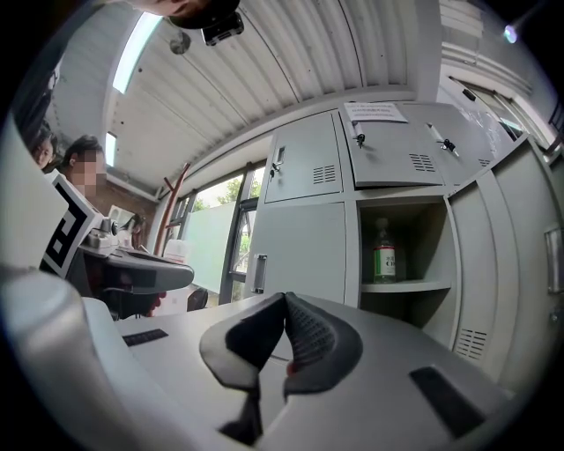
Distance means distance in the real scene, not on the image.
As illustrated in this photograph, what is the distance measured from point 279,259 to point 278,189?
0.770 feet

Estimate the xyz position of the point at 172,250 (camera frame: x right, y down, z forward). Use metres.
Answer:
(-1.219, 0.257, 1.184)

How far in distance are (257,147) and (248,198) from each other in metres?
0.690

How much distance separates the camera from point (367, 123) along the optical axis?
1.117 feet

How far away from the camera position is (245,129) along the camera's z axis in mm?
1547

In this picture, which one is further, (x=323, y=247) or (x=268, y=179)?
(x=268, y=179)

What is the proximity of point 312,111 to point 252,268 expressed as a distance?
1606 millimetres

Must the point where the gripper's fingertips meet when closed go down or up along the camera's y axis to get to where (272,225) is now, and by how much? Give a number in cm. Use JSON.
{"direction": "up", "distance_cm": 5.9}

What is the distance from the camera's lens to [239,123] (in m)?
1.524

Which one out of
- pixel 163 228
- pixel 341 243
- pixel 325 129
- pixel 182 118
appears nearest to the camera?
pixel 341 243

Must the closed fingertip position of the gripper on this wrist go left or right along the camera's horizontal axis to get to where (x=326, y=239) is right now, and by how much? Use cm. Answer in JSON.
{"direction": "right", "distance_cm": 11.1}

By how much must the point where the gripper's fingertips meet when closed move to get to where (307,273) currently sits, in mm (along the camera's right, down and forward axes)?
(64, 63, 212)

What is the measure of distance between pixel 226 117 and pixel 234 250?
176.7 centimetres

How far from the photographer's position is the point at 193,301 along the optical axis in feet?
5.100

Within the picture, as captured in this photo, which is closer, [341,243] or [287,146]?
[341,243]

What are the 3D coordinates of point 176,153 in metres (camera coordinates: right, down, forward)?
(-2.062, -1.396, 1.943)

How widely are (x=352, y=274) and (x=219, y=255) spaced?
1769 millimetres

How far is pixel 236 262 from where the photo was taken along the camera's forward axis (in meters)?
1.511

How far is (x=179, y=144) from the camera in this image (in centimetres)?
175.7

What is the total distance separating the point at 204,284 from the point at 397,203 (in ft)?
7.383

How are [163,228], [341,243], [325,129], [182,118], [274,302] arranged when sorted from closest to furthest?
[274,302] → [341,243] → [325,129] → [163,228] → [182,118]

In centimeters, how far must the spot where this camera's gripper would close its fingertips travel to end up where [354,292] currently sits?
23.7

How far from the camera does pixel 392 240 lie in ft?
1.146

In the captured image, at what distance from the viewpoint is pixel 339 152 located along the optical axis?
0.386 m

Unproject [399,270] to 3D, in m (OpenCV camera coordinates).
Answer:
(0.449, 0.172, 0.415)

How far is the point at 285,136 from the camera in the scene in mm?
542

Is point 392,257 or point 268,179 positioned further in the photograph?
point 268,179
